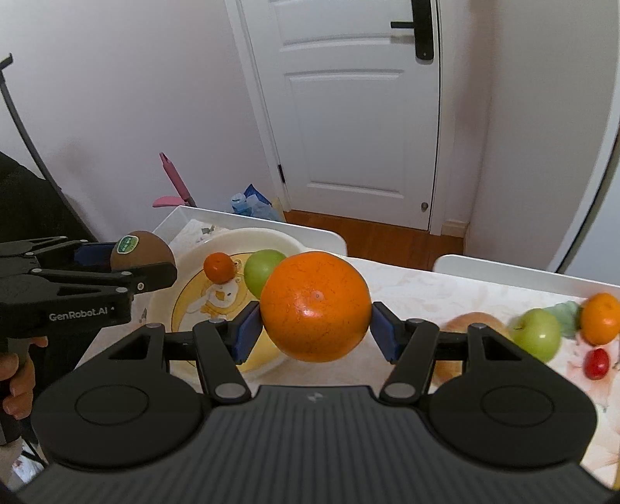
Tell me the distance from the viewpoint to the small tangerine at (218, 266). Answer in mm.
317 millimeters.
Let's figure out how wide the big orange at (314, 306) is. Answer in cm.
5.0 centimeters.
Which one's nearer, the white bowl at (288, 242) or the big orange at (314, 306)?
The big orange.
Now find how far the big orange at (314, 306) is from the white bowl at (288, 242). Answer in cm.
21.6 centimeters.
